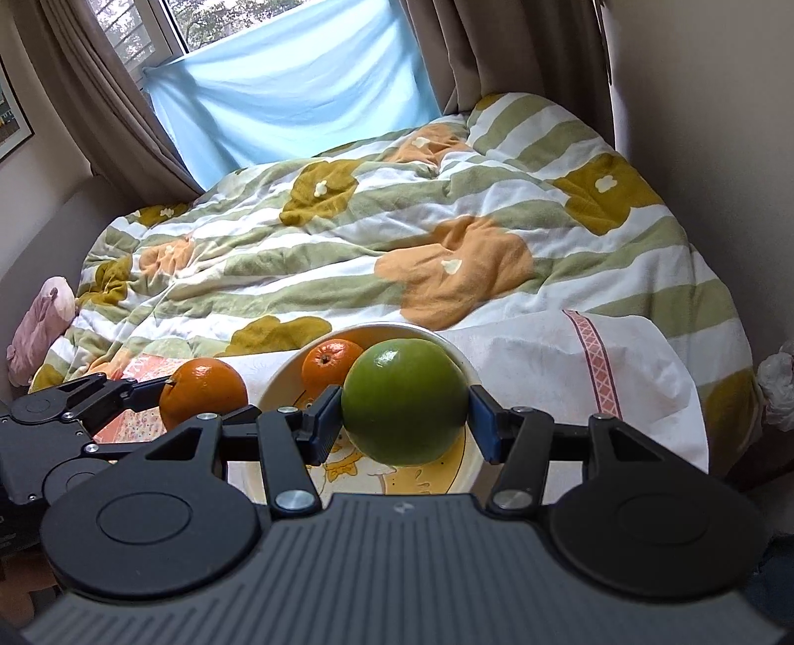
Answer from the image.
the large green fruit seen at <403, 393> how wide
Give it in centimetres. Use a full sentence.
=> The real width of the large green fruit seen at <403, 393> is roughly 4.4 cm.
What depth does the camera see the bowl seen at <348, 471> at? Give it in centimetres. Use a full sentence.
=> Measured from the camera, the bowl seen at <348, 471> is 26.6 cm away.
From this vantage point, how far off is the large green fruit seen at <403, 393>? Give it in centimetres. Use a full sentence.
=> The large green fruit seen at <403, 393> is at a depth of 11.8 cm.
